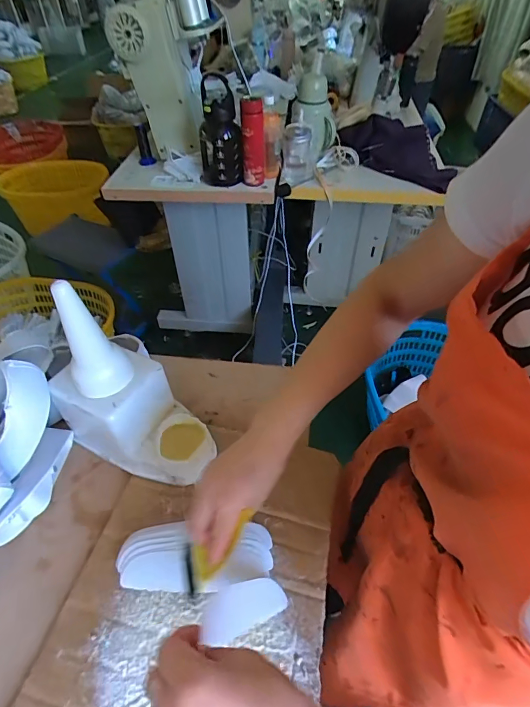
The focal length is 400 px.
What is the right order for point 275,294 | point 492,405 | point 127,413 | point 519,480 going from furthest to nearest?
1. point 275,294
2. point 127,413
3. point 492,405
4. point 519,480

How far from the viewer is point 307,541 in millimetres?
484

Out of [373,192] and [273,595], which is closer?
[273,595]

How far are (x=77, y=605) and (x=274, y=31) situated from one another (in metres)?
2.083

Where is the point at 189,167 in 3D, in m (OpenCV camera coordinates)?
(-0.228, -0.559, 1.203)

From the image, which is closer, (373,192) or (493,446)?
(493,446)

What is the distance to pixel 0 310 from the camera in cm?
167.1

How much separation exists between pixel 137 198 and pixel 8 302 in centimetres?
85.9

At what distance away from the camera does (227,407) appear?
0.618m

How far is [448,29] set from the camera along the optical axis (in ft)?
6.857

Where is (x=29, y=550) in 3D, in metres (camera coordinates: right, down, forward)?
(-0.276, 0.230, 0.468)

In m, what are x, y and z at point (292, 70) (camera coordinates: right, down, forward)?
(0.106, -1.093, 1.543)

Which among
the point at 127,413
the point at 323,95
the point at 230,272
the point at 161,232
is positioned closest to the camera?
the point at 127,413

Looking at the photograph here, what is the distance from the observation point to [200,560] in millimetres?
435

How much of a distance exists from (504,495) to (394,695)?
0.481 metres

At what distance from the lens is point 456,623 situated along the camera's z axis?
345 millimetres

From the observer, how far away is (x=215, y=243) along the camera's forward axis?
53.57 inches

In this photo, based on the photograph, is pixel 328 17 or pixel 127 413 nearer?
pixel 127 413

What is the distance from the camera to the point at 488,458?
0.218 metres

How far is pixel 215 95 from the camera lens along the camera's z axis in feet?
3.273

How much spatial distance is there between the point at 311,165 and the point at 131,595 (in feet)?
3.648

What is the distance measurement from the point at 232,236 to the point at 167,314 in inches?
19.93

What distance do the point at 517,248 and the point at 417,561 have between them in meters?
0.290
